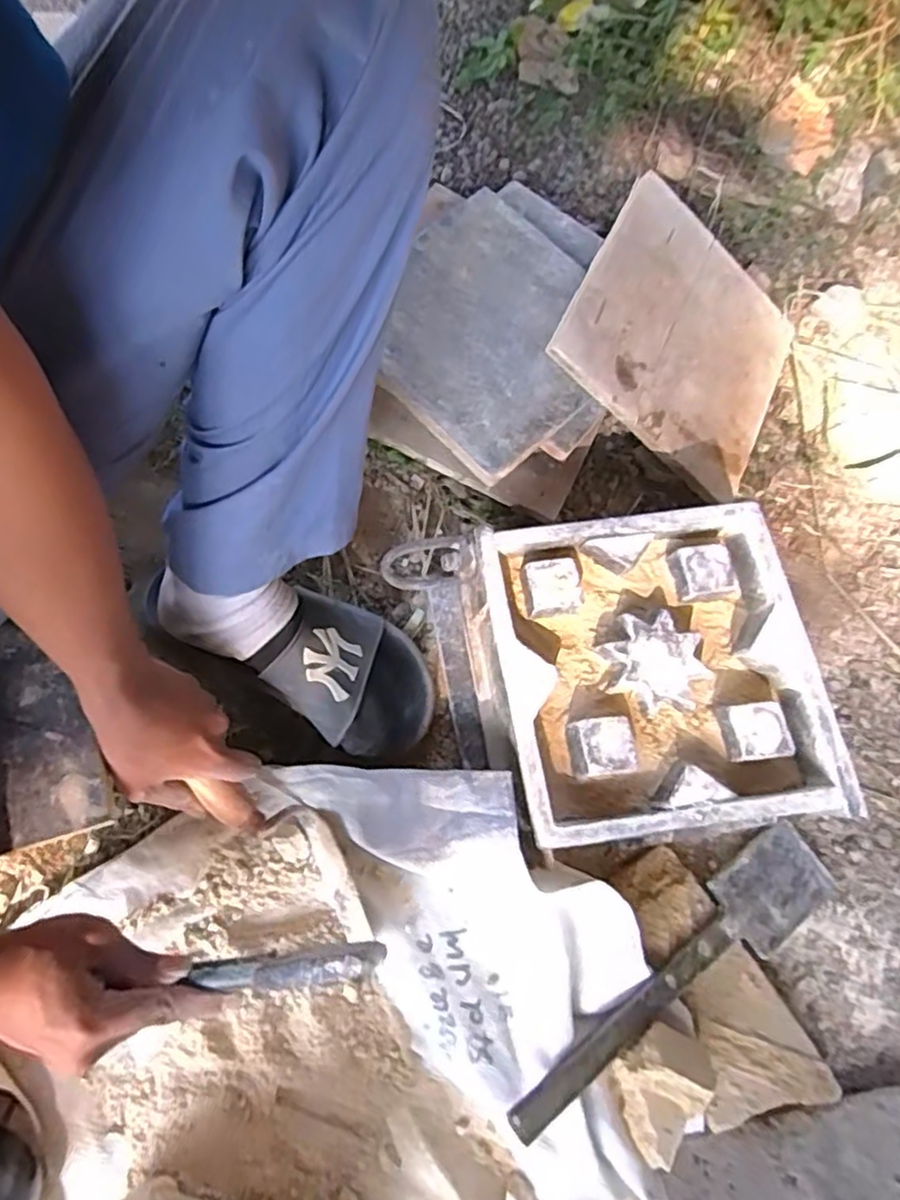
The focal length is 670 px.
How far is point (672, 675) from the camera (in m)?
0.480
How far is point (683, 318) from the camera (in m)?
0.660
